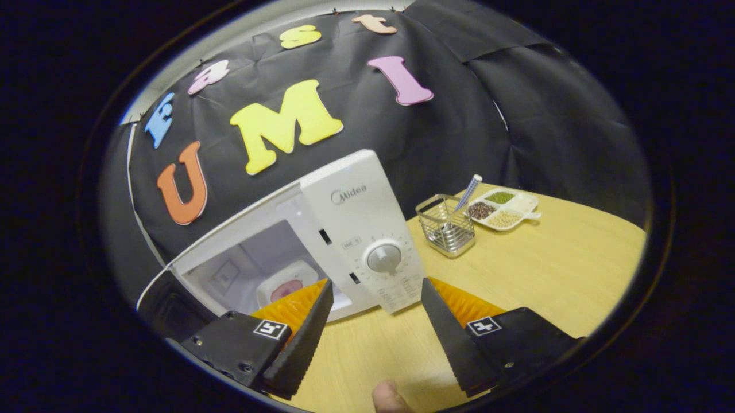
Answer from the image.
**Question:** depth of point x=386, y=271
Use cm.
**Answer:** The depth of point x=386, y=271 is 20.1 cm.

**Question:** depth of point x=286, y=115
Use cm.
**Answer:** The depth of point x=286, y=115 is 47.5 cm.

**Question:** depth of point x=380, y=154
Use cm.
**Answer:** The depth of point x=380, y=154 is 55.9 cm.

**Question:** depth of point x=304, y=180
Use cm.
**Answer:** The depth of point x=304, y=180 is 16.9 cm.

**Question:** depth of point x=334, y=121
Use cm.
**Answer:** The depth of point x=334, y=121 is 51.2 cm.

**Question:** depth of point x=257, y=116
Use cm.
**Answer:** The depth of point x=257, y=116 is 45.1 cm.

